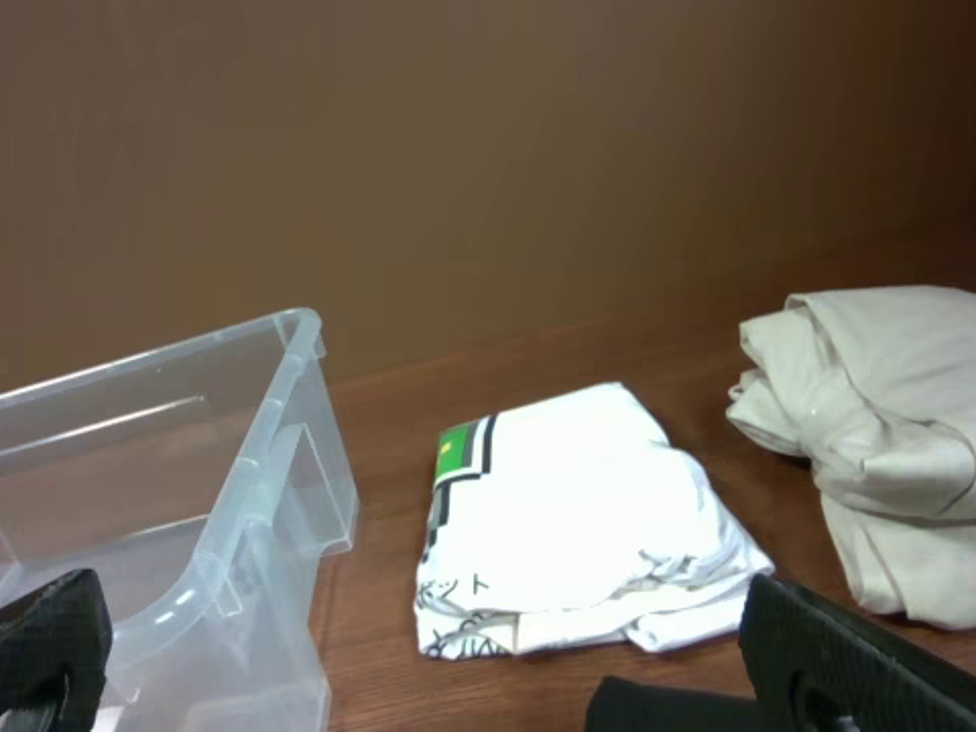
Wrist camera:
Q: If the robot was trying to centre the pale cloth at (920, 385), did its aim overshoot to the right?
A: no
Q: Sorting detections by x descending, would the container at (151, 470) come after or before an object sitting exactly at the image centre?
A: after
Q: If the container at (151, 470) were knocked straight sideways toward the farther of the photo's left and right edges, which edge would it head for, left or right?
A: right
